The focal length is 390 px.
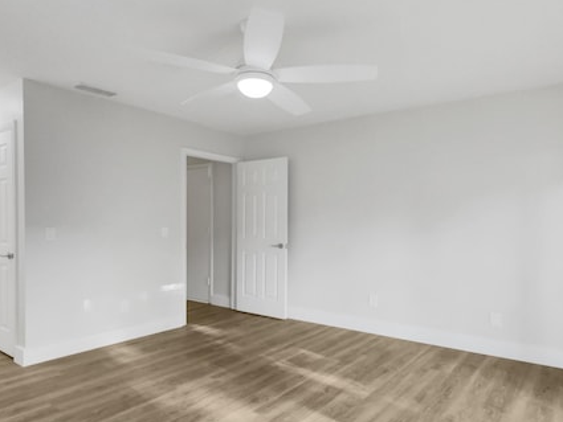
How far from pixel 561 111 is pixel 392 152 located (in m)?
1.58

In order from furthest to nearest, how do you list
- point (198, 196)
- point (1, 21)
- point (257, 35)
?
point (198, 196) → point (1, 21) → point (257, 35)

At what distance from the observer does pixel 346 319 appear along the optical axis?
179 inches

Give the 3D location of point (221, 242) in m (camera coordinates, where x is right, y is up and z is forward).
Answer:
(-0.88, -0.49, 5.85)

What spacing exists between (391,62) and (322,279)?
2.72m

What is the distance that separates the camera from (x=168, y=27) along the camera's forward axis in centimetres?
254

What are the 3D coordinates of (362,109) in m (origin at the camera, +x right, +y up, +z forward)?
(0.90, 1.11, 4.24)

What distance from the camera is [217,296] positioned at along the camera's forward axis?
5845 mm

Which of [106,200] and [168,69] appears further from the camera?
[106,200]

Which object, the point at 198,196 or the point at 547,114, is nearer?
the point at 547,114

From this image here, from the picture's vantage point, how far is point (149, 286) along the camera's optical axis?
14.4ft

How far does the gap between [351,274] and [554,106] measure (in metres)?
2.62

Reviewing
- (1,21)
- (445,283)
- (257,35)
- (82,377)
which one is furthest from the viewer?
(445,283)

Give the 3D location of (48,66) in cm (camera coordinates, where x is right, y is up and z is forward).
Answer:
(-185, 114, 324)

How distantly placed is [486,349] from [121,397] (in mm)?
3253

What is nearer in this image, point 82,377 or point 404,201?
point 82,377

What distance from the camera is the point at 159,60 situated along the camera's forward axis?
228 centimetres

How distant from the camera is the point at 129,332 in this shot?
13.6 ft

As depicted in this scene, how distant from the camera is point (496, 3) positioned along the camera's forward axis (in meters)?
2.15

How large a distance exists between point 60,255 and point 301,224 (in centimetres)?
268

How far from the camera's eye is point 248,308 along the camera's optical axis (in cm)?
534

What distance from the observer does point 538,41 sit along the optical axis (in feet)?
8.49

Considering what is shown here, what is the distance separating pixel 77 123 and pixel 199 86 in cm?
126
